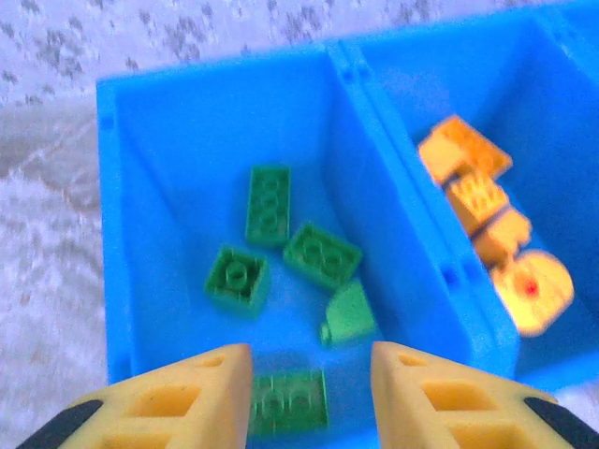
Estimate the actual length of the green plastic brick @ (328, 259).
Answer:
2.0 inches
The small green brick @ (350, 322): how wide?
Answer:
1.2 inches
Tell me how wide the green plastic brick @ (328, 259) is.
Answer:
1.4 inches
Report the point-to-point distance between the blue bin @ (340, 111) and the small green brick @ (350, 322).
Answer:
5.4 inches
What's farther from the viewpoint: the small green brick @ (350, 322) or the green plastic brick @ (328, 259)?
Answer:
The green plastic brick
